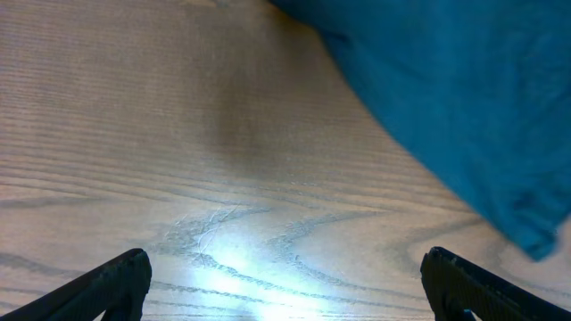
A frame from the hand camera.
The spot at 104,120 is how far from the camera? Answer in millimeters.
252 mm
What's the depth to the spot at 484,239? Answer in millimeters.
284 mm
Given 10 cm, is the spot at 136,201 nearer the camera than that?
no
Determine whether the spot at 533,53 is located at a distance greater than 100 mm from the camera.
yes
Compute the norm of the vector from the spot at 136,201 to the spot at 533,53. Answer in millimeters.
418 mm
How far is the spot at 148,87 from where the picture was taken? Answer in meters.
0.257 m
